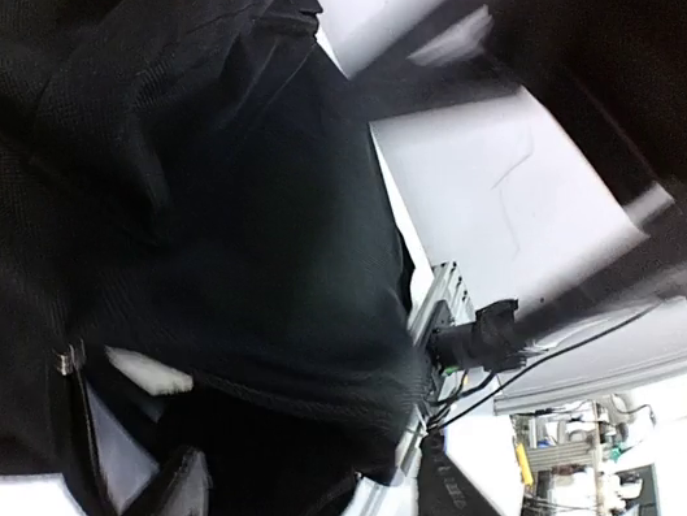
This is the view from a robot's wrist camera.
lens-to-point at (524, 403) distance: 76.6 cm
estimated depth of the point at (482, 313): 54.8 cm
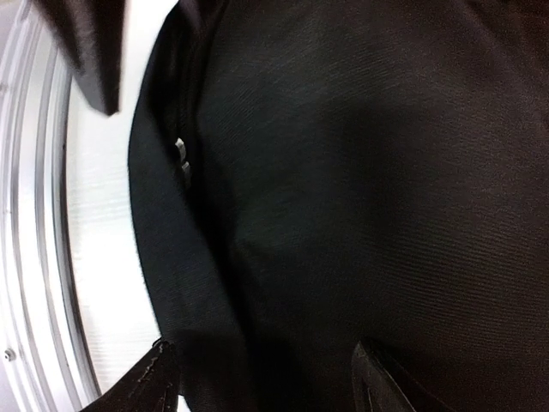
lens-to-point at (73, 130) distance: 20.3 cm
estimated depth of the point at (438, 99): 7.8 cm
